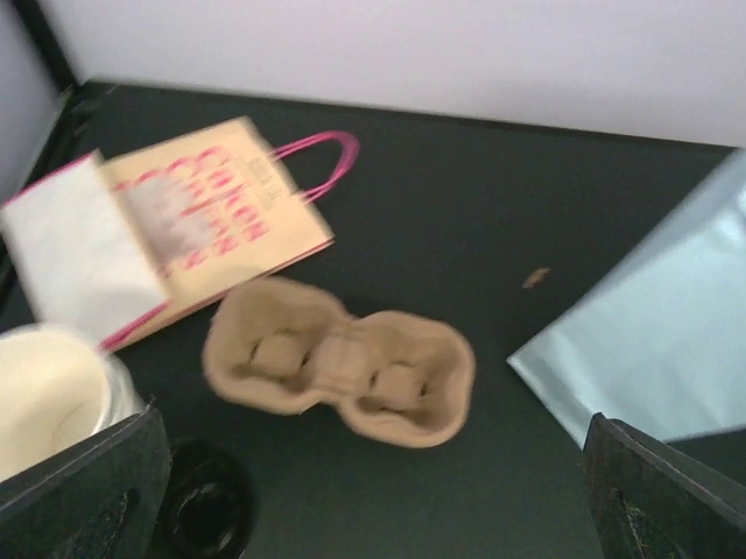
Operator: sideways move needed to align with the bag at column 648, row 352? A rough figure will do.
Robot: 184 millimetres to the right
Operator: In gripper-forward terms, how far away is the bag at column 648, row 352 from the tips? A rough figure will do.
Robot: ~190 millimetres
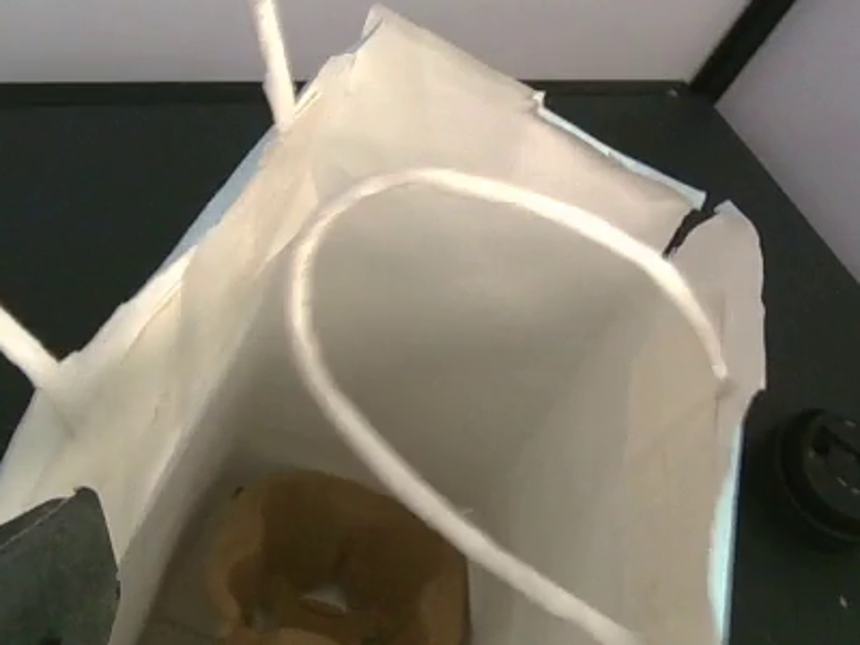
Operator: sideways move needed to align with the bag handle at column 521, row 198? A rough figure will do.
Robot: 6 millimetres to the right
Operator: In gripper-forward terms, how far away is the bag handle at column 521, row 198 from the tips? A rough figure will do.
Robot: ~165 millimetres
